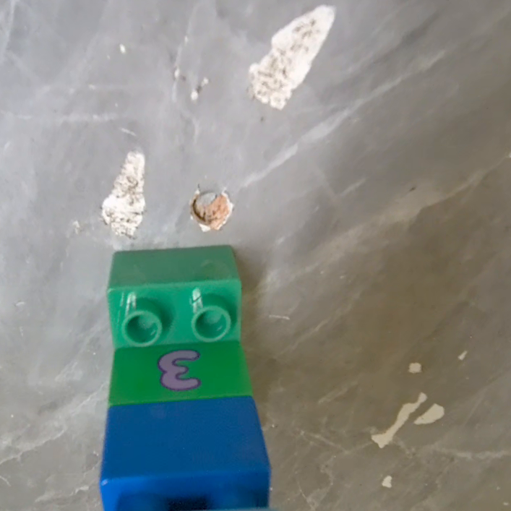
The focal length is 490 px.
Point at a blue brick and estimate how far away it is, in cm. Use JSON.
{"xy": [185, 457], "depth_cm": 9.2}
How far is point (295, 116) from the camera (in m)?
0.113
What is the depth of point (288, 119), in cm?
11.4
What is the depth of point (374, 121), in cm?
11.5
